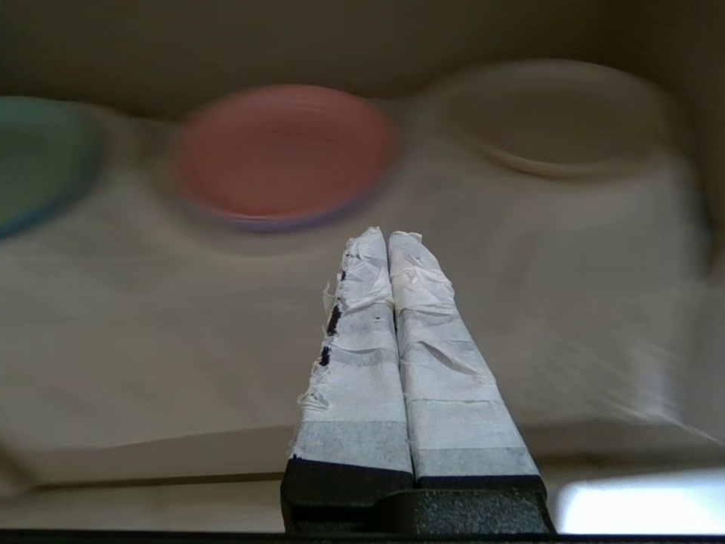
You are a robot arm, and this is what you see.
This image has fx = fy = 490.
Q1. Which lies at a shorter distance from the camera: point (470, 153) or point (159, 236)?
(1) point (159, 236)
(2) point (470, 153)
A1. (1)

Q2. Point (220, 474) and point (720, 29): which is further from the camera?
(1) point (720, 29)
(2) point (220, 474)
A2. (2)

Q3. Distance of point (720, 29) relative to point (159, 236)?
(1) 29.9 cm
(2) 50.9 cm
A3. (2)

